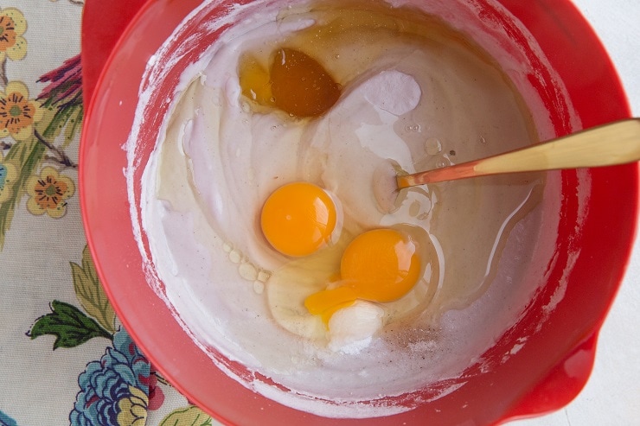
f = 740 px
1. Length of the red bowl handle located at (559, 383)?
5.1 cm, roughly.
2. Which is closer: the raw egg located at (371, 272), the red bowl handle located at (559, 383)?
It looks like the red bowl handle is nearer.
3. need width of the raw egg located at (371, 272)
Just about 3.6 cm.
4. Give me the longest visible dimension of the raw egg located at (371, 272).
Probably 6.5 cm.
